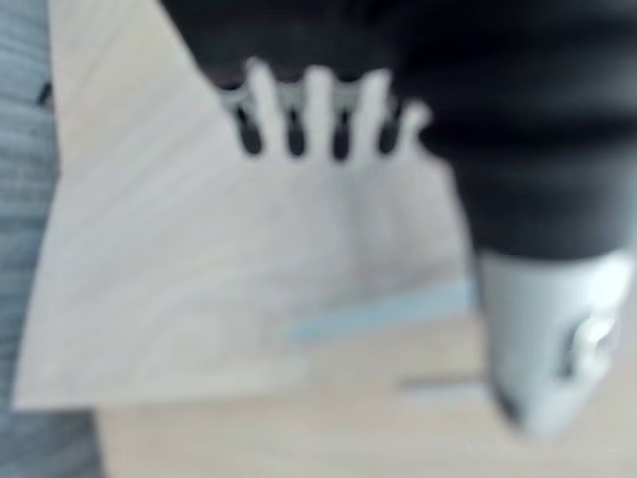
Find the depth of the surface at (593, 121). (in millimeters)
Around 45 millimeters.
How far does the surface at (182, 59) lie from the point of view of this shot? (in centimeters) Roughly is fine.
Around 35 centimeters.
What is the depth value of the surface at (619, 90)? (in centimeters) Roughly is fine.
Around 4 centimeters.
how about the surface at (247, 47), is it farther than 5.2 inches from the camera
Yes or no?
No.
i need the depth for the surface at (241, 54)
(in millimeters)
Around 75 millimeters.
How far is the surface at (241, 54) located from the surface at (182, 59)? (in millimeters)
Around 348 millimeters.
